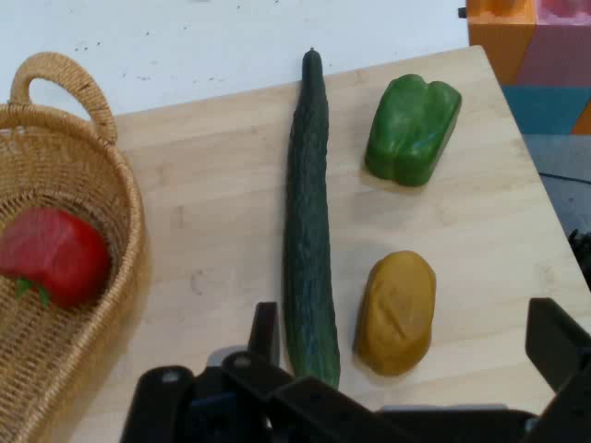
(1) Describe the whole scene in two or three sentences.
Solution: A light wooden board lies on a white surface, with a cucumber, a green bell pepper and a yellow-brown potato on it. At the left is a wicker basket holding a red item with a green stem. Black gripper parts show along the bottom and right edges, and there is a colourful object in the top right corner.
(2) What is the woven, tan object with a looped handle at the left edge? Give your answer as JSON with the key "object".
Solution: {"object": "basket"}
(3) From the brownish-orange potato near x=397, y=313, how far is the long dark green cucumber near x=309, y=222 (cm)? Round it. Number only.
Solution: 10
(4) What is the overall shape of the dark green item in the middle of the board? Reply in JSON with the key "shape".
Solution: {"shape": "long and thin"}
